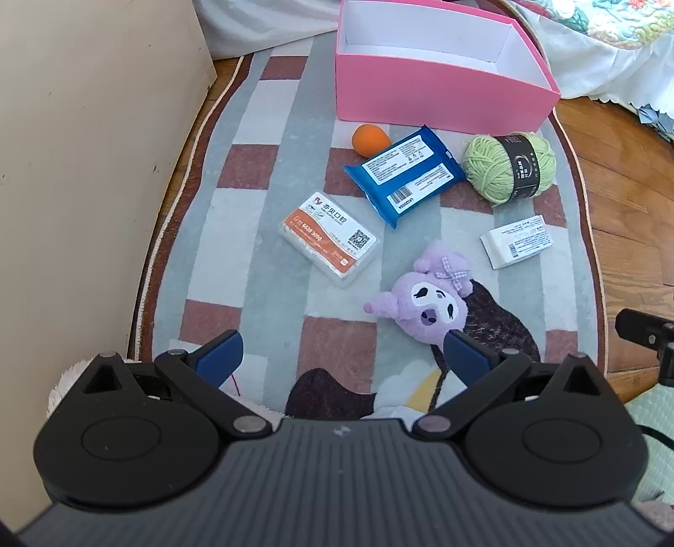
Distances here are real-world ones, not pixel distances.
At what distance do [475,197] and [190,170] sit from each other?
0.356 meters

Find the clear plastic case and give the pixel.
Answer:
[329,240]

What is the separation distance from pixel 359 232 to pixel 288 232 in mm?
69

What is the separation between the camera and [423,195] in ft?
1.064

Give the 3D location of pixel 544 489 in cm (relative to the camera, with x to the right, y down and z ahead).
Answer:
(3.5, 4.0, 3.5)

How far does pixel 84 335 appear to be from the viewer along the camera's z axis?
0.211 meters

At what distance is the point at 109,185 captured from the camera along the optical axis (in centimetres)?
24.0

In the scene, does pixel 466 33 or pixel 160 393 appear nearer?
pixel 160 393

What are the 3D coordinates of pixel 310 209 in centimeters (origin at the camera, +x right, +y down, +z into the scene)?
(-3.0, -5.1, 30.7)

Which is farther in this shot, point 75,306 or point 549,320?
point 549,320

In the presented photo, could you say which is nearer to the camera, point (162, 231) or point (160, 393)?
point (160, 393)

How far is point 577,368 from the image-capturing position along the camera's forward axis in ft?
0.226

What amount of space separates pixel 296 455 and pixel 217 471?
15mm

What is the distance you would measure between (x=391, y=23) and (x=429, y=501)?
55.7 cm

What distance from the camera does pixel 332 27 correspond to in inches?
17.26

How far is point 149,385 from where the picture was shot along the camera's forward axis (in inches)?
3.05

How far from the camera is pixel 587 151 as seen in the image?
39.9 cm

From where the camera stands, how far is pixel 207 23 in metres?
0.365

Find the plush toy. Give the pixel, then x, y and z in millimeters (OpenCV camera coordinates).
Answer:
(426,303), at (77, 38, 274)
